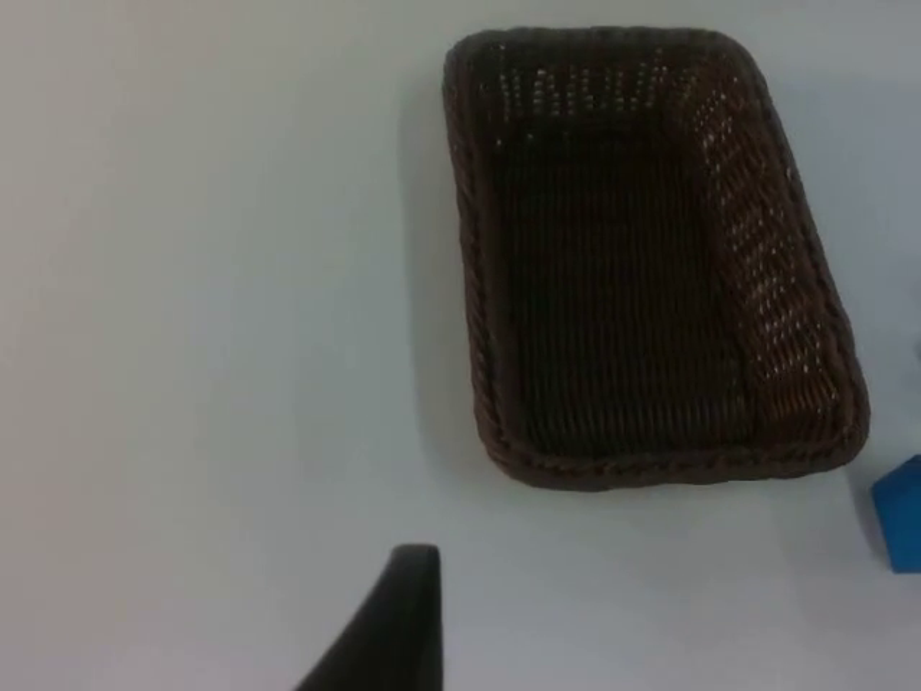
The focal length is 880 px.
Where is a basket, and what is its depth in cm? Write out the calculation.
Pixel: (659, 330)
Opposite edges: (465, 271), (816, 237)
Size in pixels = sqrt((816 - 465)**2 + (271 - 237)**2) = 353 px
Actual size ~ 18.7 cm
Depth = focal length * actual size / size in pixels = 880 * 18.7 / 353 = 46.6 cm
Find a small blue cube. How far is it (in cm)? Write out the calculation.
Pixel: (897, 493)
Opposite edges: (896, 470), (896, 572)
Size in pixels = 572 - 470 = 102 px
Actual size ~ 5.3 cm
Depth = focal length * actual size / size in pixels = 880 * 5.3 / 102 = 45.7 cm
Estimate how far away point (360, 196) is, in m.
0.543
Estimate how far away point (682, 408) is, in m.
0.485
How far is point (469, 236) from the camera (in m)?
0.461
